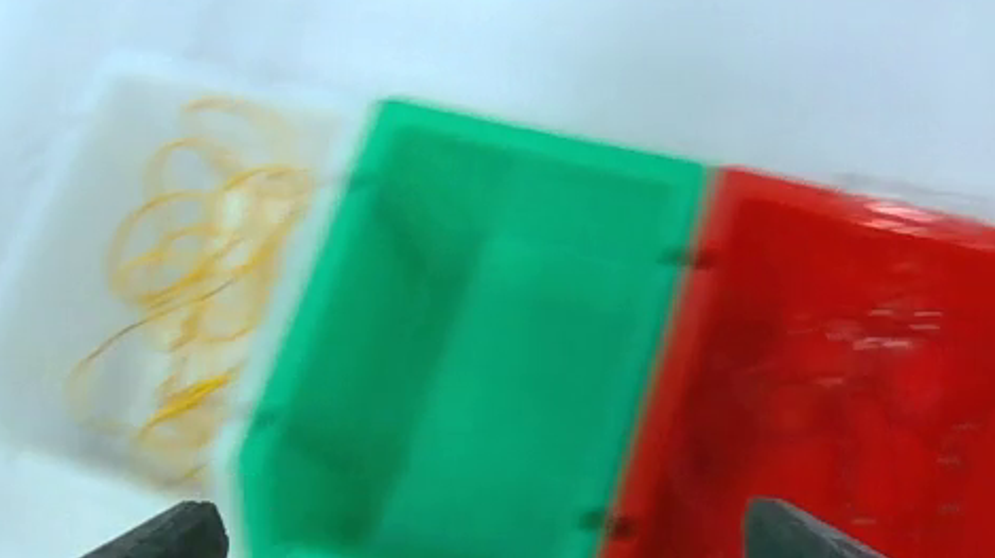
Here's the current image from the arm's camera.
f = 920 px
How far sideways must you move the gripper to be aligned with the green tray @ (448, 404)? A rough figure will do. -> 13 mm to the left
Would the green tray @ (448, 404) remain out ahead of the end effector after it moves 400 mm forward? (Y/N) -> N
